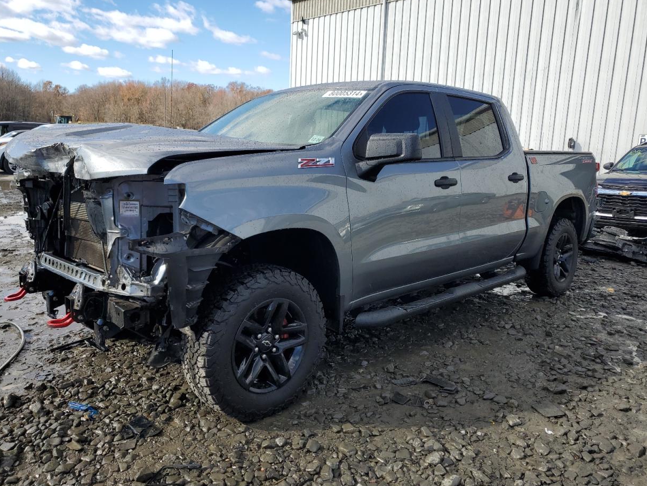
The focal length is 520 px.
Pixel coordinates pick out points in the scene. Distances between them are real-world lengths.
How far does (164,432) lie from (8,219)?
8.32 meters

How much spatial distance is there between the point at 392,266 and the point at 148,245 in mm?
1657

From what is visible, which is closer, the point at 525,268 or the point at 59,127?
the point at 59,127

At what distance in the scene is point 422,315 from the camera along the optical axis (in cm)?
471

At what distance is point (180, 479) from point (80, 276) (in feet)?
3.97

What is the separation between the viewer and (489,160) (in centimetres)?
422

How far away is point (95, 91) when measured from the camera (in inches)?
2648

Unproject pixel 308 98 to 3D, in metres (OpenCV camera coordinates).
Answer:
(-0.11, -1.06, 3.82)

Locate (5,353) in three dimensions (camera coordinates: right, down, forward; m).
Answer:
(-2.26, 0.78, 3.65)

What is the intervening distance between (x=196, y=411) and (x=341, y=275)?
45.1 inches

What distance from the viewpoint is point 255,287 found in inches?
108

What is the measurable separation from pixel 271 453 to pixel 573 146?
1234 cm

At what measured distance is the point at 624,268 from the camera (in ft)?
22.8

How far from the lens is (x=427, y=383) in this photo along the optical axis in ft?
11.3

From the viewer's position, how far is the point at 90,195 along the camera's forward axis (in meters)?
2.68

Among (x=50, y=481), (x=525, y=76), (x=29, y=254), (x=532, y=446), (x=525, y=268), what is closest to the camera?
(x=50, y=481)

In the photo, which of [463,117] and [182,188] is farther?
[463,117]

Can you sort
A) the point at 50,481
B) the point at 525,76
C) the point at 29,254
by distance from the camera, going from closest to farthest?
the point at 50,481 < the point at 29,254 < the point at 525,76

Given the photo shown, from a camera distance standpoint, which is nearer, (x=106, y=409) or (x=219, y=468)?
(x=219, y=468)

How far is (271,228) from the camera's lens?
2739 mm

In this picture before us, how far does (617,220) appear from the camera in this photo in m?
8.07

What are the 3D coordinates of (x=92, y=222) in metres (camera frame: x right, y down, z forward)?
(-1.21, -0.11, 2.70)

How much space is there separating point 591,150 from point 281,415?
1192 cm
